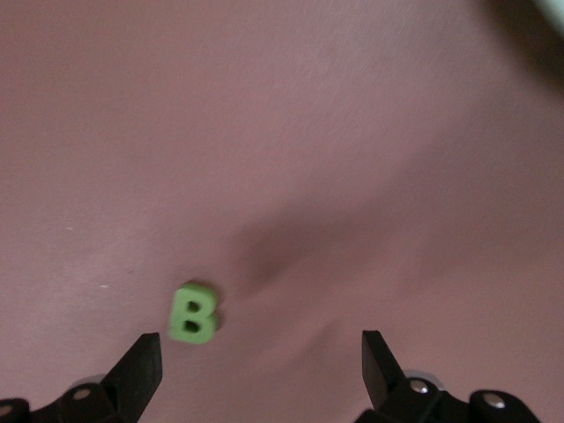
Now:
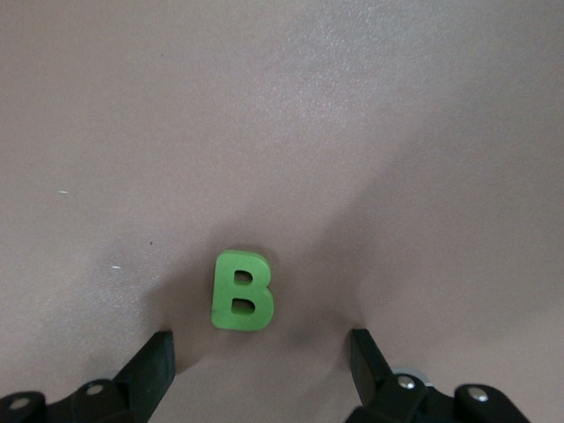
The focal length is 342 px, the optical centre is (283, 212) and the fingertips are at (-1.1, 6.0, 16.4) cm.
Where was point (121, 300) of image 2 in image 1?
[106, 310]
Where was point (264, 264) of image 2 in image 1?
[210, 298]
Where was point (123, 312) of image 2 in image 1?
[107, 319]
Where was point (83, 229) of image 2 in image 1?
[81, 256]
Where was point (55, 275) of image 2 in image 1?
[59, 286]
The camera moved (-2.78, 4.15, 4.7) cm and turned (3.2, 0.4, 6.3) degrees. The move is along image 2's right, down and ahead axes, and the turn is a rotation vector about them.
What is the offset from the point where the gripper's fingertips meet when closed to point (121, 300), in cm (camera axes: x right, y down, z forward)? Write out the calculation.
Match in image 1: (106, 310)
Lens distortion: small
Without the rotation = (106, 310) rotated by (-3.2, -0.4, -6.3) degrees = (113, 351)
Disparity in y = 351 − 300 = 51 px
Pixels from centre = 351 − 212 = 139 px
Depth = (focal length × move down − pixels from centre × move ahead) ÷ disparity = (342 × 4.15 − 139 × 4.7) ÷ 51 = (1419.3 − 653.3) ÷ 51 = 766 ÷ 51 = 15.0 cm
Right of the camera = (x − centre x) × depth ÷ focal length = (121 − 283) × 15.0 ÷ 342 = -7.1 cm
Down from the camera = (y − centre y) × depth ÷ focal length = (300 − 212) × 15.0 ÷ 342 = 3.9 cm
From the fingertips = (right, down, depth) − fingertips = (-7.1, 3.9, 15.0) − (-1.1, 6.0, 16.4) = (-6.0, -2.1, -1.4) cm
If I closed now, would that point be between the fingertips? no
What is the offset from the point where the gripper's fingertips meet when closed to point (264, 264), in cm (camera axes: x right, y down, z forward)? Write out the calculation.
Match in image 1: (210, 298)
Lens distortion: small
Without the rotation = (210, 298) rotated by (-3.2, -0.4, -6.3) degrees = (217, 327)
Disparity in y = 327 − 264 = 63 px
Pixels from centre = 327 − 212 = 115 px
Depth = (focal length × move down − pixels from centre × move ahead) ÷ disparity = (342 × 4.15 − 115 × 4.7) ÷ 63 = (1419.3 − 540.5) ÷ 63 = 878.8 ÷ 63 = 13.9 cm
Right of the camera = (x − centre x) × depth ÷ focal length = (264 − 283) × 13.9 ÷ 342 = -0.8 cm
Down from the camera = (y − centre y) × depth ÷ focal length = (264 − 212) × 13.9 ÷ 342 = 2.1 cm
From the fingertips = (right, down, depth) − fingertips = (-0.8, 2.1, 13.9) − (-1.1, 6.0, 16.4) = (0.3, -3.9, -2.5) cm
If I closed now, would that point be between the fingertips? no
